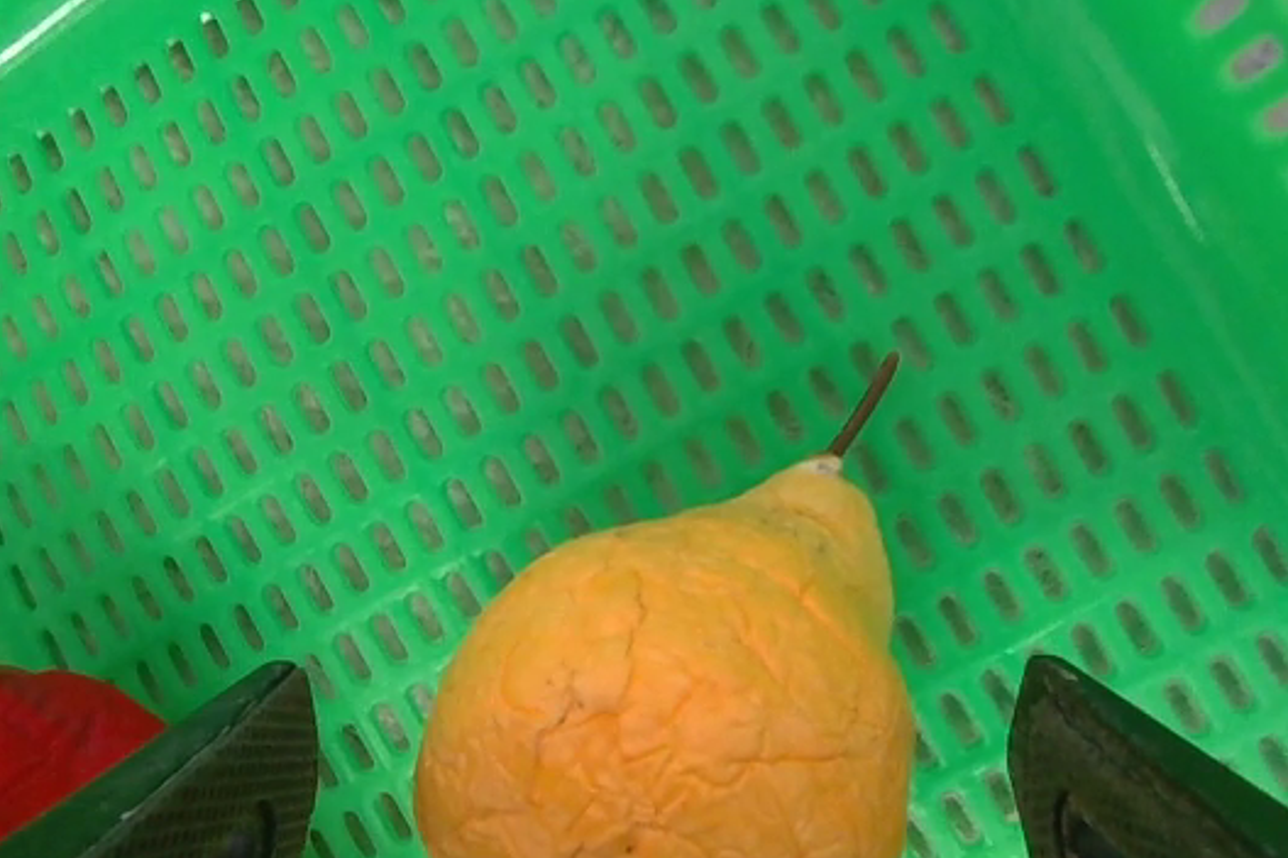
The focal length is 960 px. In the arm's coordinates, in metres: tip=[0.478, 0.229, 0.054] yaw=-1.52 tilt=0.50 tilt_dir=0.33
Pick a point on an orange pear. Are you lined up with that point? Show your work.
Orange pear: pixel (683, 717)
Spot straight below the gripper: (662, 712)
Gap right in the picture ~ 0.003 m
Gap up in the picture ~ 0.005 m
Picture right, in the arm's axes = (cos(yaw), sin(yaw)) = (cos(-1.52), sin(-1.52)) = (0.051, -0.999)
Picture up, in the arm's axes = (-sin(yaw), cos(yaw)) = (0.999, 0.051)
Move = gap right * picture right + gap up * picture up = 0.003 * (0.051, -0.999) + 0.005 * (0.999, 0.051) = (0.005, -0.003) m
Target = tip + move = (0.478, 0.229) + (0.005, -0.003) = (0.483, 0.226) m
Distance to move = sqrt(0.005**2 + (-0.003)**2) = 0.006 m
Lined up (within 0.02 m)? 0.006 < 0.02, so yes
